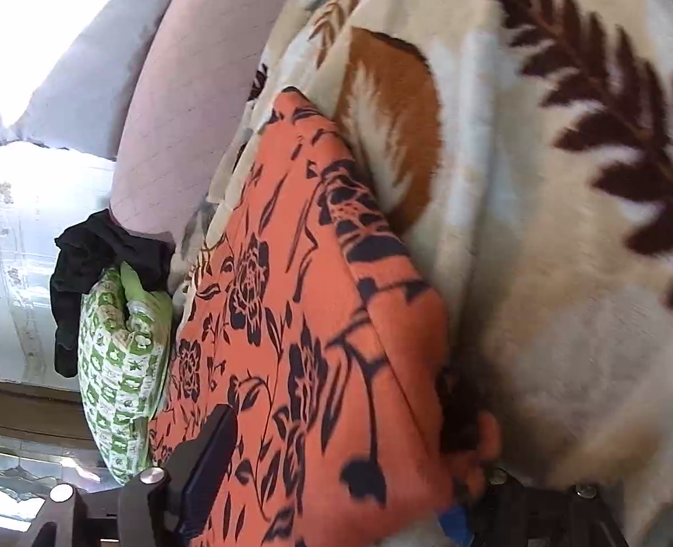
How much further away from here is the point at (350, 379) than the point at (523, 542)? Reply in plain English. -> Roughly 47mm.
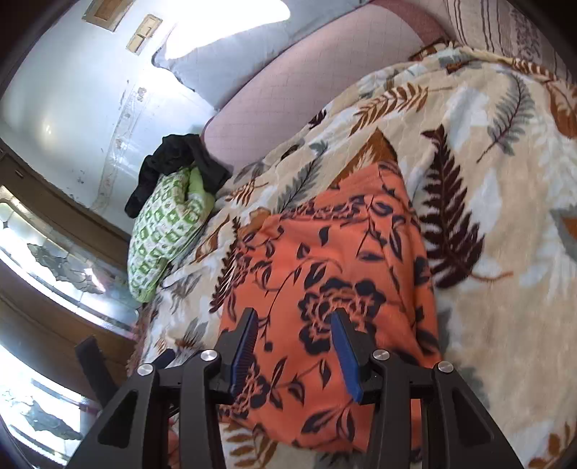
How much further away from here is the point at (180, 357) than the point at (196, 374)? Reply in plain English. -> Roughly 323mm.
